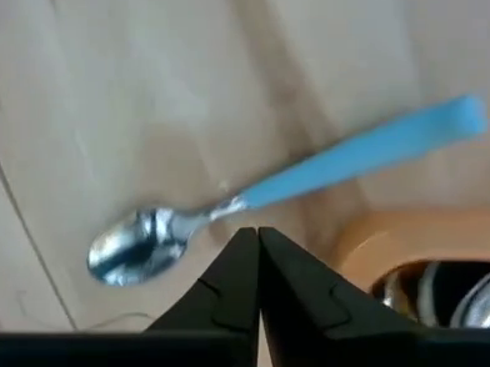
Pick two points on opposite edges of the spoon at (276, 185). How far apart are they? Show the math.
True size ~ 16.8 cm
Endpoints: (87, 269), (477, 97)
Size in the image = sqrt((477 - 87)**2 + (269 - 97)**2) = 426 px
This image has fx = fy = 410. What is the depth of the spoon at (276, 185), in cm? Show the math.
Distance from the camera = focal length * true size / size in the image = 410 * 16.8 / 426 = 16.2 cm
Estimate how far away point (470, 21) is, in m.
0.15
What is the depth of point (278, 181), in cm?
16.0
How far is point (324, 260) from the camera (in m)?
0.17
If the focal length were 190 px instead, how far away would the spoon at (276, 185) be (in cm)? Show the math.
Distance from the camera = focal length * true size / size in the image = 190 * 16.8 / 426 = 7.5 cm
